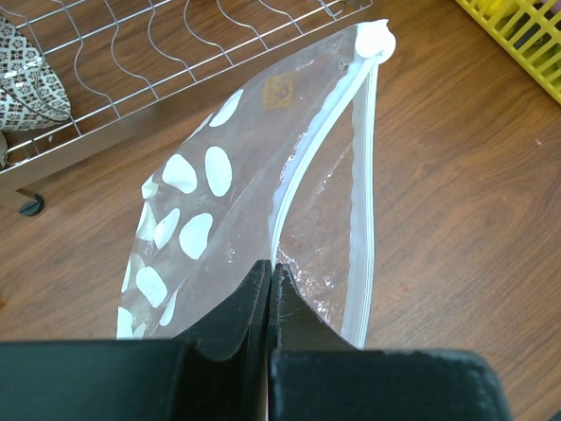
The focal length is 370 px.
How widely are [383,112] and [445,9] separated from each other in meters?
0.158

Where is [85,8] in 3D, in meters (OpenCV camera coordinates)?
(-0.218, -0.226, 0.417)

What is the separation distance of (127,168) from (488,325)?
0.386 meters

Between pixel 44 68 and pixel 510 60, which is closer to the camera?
pixel 44 68

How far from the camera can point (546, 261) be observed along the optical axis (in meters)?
0.357

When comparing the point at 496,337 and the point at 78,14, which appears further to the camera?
the point at 78,14

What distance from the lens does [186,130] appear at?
1.267 ft

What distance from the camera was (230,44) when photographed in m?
0.408

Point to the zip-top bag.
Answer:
(241, 198)

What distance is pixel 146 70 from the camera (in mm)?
400

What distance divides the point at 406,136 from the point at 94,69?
0.342m

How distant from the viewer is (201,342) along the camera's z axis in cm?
7.4

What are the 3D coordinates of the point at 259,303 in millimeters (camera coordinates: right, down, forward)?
(-6, 25, 102)

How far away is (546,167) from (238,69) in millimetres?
335

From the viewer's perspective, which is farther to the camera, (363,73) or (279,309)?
(363,73)

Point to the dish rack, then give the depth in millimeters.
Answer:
[128, 56], 404 millimeters

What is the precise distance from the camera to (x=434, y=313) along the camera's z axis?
34.5cm

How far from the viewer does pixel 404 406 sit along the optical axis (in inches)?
1.23

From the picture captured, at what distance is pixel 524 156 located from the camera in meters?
0.383
